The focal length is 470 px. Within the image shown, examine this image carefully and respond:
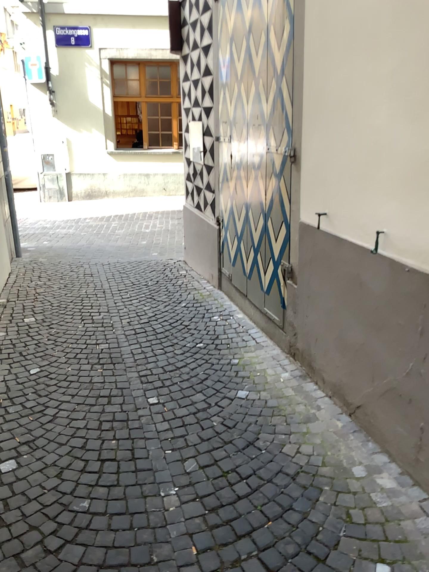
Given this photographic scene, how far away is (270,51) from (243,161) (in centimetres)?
90

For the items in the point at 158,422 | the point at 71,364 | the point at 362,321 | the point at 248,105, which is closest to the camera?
the point at 362,321

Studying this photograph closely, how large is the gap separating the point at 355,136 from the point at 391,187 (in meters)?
0.35

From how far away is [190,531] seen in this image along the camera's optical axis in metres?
1.95

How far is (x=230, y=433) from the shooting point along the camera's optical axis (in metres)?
2.59

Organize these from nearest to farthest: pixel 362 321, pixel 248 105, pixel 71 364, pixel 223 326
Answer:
pixel 362 321 → pixel 71 364 → pixel 248 105 → pixel 223 326

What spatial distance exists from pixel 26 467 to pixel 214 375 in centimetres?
134

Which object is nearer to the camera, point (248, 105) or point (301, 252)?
point (301, 252)

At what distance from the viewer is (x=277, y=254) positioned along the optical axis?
336 centimetres

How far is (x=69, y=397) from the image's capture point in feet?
9.49

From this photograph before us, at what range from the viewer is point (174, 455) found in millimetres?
2414

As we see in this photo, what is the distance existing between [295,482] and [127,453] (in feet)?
2.77

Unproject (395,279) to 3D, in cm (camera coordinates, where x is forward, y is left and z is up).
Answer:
(213, -82, 0)

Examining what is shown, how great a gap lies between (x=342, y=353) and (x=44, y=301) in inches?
121

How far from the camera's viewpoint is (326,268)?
2715 mm

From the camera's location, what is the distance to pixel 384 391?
2.29 m

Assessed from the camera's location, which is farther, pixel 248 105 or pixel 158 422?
pixel 248 105

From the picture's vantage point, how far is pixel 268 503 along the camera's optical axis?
2.08 meters

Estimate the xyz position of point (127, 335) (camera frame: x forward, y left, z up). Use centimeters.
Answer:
(388, 70, -45)

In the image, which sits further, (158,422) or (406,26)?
(158,422)

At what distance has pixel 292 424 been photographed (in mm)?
2623

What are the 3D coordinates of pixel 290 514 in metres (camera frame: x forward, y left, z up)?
(2.02, -0.33, -1.00)

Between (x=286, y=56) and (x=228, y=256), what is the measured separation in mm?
1966
